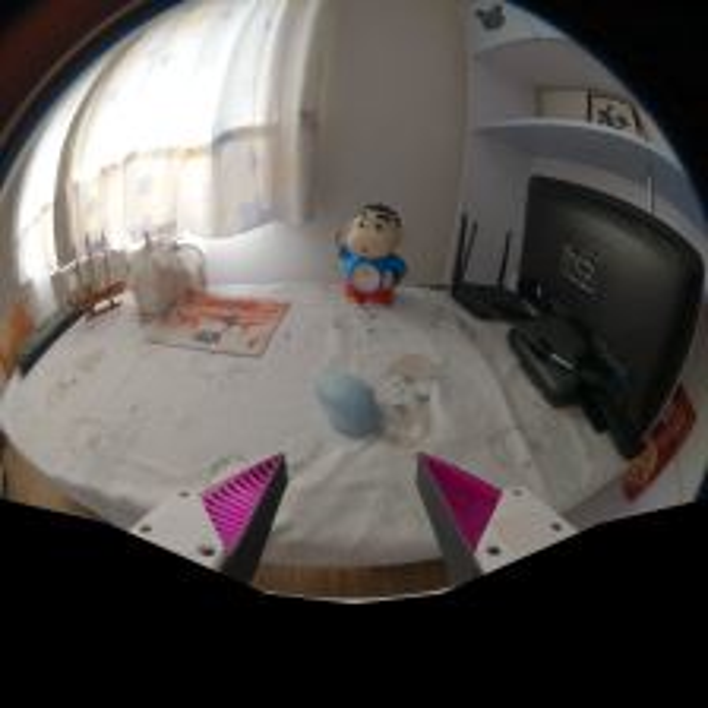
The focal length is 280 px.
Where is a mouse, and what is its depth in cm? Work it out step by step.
Pixel: (349, 406)
Endpoints: (335, 375), (363, 432)
Apparent span = √((363 - 335)² + (432 - 375)²) = 64 px
True span ≈ 7.9 cm
Distance = focal length × true span / apparent span = 280 × 7.9 / 64 = 34.6 cm
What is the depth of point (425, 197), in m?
0.751
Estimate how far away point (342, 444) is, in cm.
31.0
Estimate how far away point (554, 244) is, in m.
0.395
